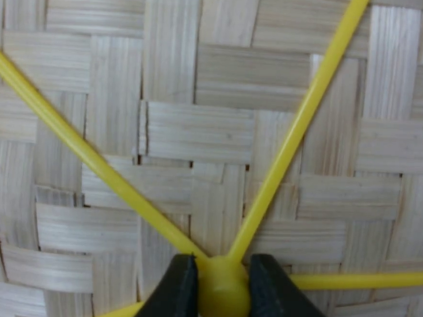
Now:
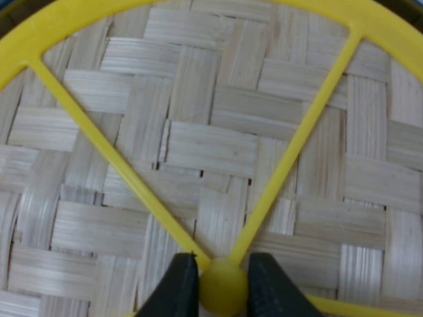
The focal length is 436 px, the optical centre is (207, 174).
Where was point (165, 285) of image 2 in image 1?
on the gripper
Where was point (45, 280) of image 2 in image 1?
moved
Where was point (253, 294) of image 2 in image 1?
on the gripper
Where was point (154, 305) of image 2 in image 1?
on the gripper
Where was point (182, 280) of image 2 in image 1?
on the gripper
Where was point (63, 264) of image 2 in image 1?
moved
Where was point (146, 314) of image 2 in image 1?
on the gripper
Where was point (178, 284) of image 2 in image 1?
on the gripper
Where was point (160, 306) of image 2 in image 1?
on the gripper
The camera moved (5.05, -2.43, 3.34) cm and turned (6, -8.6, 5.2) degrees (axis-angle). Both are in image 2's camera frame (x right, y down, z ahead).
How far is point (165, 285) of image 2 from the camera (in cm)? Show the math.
In image 1: it moves with the camera, so can't triangulate
Depth ≈ 9.7 cm
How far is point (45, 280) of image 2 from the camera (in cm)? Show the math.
In image 1: it moved, so can't triangulate
Depth ≈ 11.0 cm
